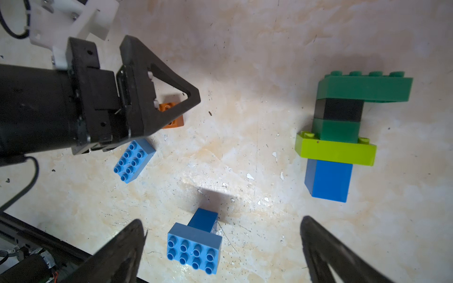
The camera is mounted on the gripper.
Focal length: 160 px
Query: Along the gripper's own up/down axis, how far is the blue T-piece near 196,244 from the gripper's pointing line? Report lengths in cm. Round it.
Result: 10 cm down
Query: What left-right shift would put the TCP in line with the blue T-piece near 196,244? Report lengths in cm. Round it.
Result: 3 cm to the left
